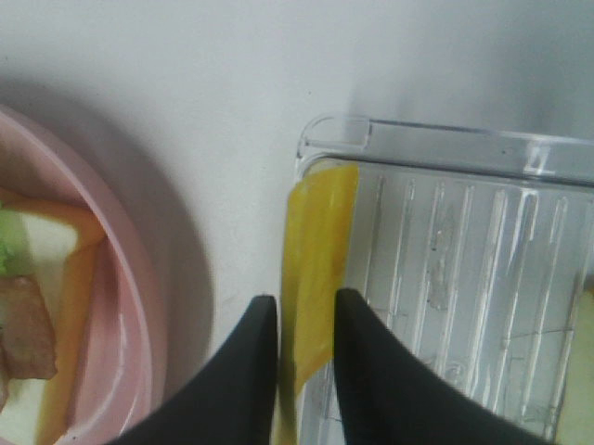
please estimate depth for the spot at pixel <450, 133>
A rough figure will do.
About 18 centimeters

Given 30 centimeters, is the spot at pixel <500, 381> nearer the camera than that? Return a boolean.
True

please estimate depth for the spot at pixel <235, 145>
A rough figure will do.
About 19 centimeters

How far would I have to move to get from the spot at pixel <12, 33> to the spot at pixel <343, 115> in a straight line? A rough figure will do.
About 14 centimeters

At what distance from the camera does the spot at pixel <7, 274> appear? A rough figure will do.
About 18 centimeters

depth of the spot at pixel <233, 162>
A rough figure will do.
About 19 centimeters

